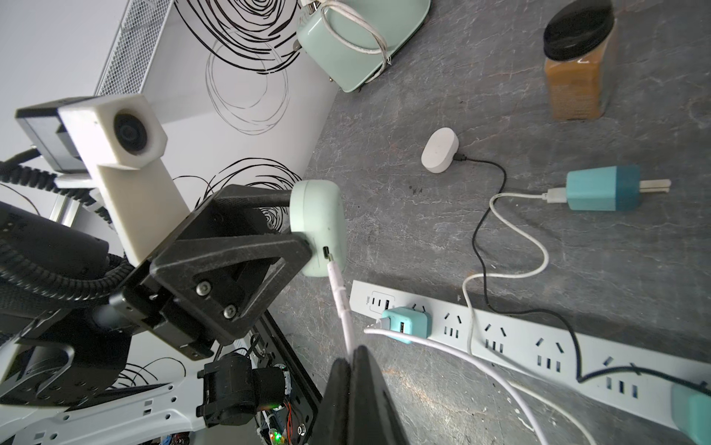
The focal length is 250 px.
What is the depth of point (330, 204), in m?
0.15
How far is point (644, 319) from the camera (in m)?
0.20
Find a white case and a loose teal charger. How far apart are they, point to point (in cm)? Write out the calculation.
White case: pixel (438, 150), depth ~ 36.9 cm
Loose teal charger: pixel (600, 188), depth ~ 20.8 cm
Gap in the image plane ~ 10.9 cm
Depth gap = 36.9 - 20.8 = 16.1 cm
Straight-line distance = sqrt(gap in the image plane**2 + depth gap**2) = sqrt(10.9**2 + 16.1**2) = 19.4 cm
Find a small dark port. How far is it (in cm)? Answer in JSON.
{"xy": [326, 252], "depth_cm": 14.8}
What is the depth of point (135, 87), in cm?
47.5
